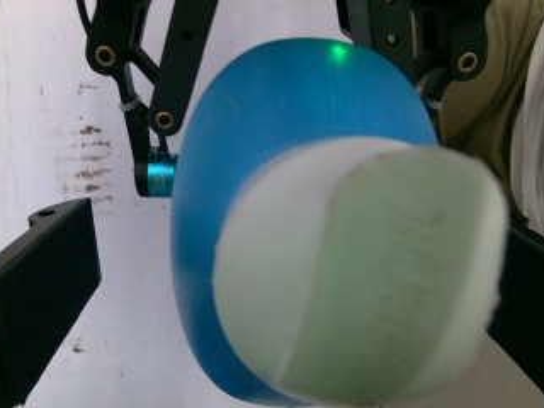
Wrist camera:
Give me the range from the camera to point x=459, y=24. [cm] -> 10.5 centimetres
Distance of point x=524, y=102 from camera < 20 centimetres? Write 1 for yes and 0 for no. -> 0
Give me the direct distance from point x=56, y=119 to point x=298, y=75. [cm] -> 27.5 centimetres
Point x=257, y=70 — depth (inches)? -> 2.5 inches
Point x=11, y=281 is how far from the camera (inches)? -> 2.4 inches
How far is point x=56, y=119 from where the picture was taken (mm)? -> 272 millimetres
